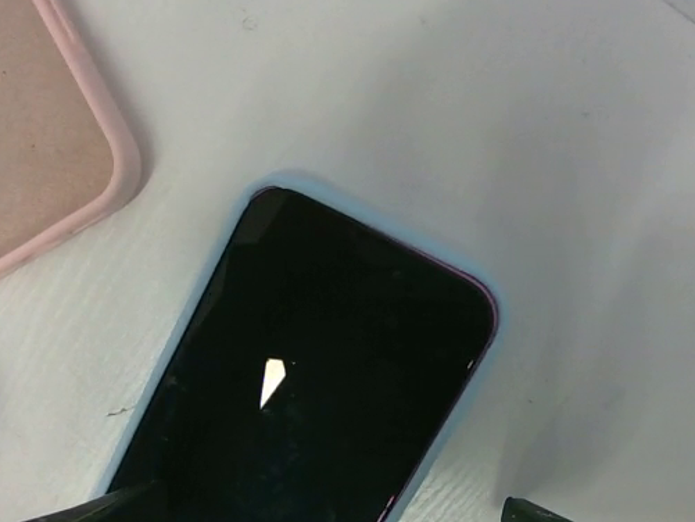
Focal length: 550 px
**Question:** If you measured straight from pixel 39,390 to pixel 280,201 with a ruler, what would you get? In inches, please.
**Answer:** They're about 3.7 in apart.

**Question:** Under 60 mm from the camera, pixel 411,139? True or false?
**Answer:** False

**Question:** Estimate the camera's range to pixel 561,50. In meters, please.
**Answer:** Roughly 0.127 m.

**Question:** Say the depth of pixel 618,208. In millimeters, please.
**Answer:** 138 mm or so.

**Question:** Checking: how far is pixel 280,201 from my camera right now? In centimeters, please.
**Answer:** Pixel 280,201 sits about 13.5 cm away.

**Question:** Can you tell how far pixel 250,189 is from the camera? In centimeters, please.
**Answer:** It's roughly 13.8 cm from the lens.

